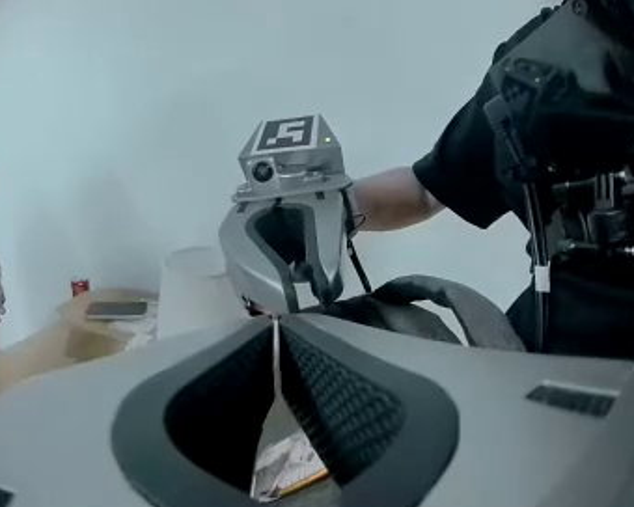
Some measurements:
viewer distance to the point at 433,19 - 0.562 meters.
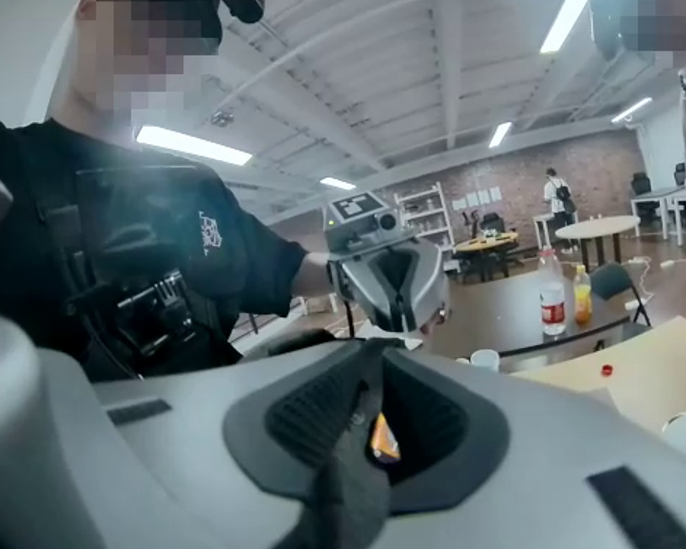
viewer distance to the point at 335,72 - 1.744 meters.
